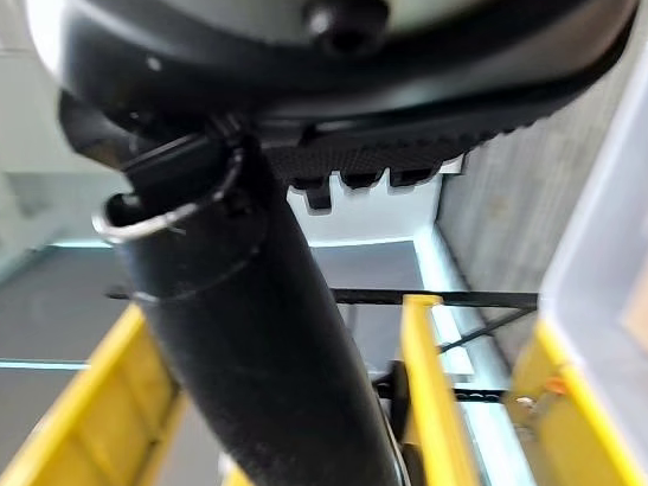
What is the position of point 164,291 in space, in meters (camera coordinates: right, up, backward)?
(-0.030, -0.009, -0.066)

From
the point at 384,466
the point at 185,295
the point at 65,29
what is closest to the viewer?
the point at 65,29

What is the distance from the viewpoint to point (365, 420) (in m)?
0.089

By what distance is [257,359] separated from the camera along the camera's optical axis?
0.238 feet

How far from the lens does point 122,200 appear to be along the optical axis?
0.066 m

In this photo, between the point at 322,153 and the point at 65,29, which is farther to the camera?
the point at 322,153

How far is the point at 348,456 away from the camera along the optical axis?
88 millimetres

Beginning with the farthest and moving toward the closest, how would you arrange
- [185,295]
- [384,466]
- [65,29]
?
[384,466] → [185,295] → [65,29]

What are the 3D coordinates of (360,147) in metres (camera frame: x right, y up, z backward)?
(0.008, 0.020, -0.075)

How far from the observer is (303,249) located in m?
0.080

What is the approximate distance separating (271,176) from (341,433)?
6.3cm

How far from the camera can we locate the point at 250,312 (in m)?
0.069

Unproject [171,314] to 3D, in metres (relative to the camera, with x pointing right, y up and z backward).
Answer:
(-0.030, -0.014, -0.069)

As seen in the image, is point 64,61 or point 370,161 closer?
point 64,61

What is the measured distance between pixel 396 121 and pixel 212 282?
44 millimetres

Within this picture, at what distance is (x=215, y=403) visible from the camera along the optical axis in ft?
0.252

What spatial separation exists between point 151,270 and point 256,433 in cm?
4.5

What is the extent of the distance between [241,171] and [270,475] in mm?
75

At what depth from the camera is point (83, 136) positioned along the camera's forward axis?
5.8cm

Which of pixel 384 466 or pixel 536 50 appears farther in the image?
pixel 384 466

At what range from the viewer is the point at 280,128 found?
0.063 meters

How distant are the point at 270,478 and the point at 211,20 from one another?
0.097 metres

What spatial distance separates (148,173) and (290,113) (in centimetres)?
2.6
